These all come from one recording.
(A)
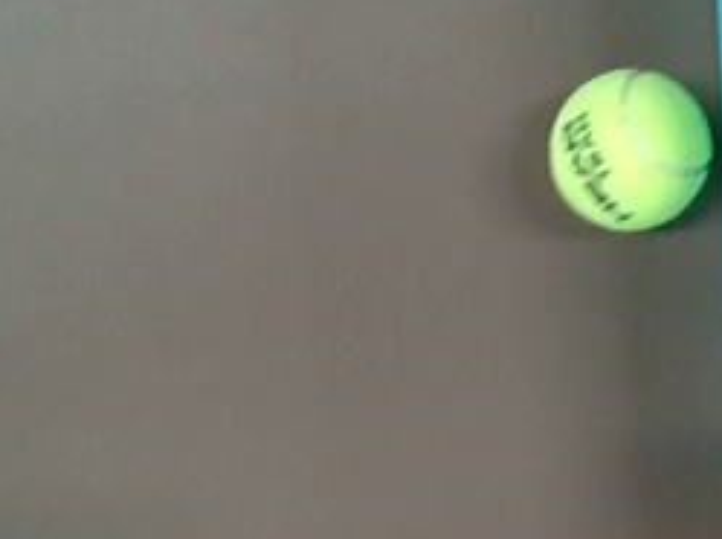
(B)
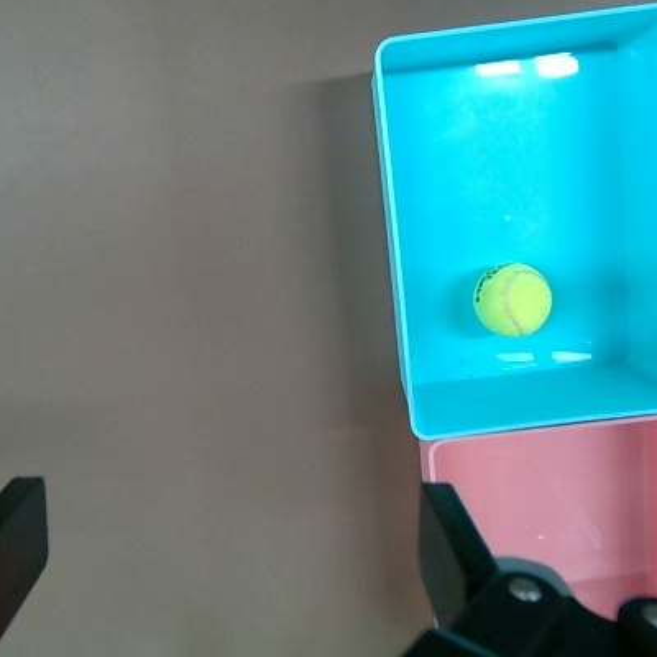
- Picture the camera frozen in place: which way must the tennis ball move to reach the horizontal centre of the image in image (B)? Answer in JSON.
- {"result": "left"}
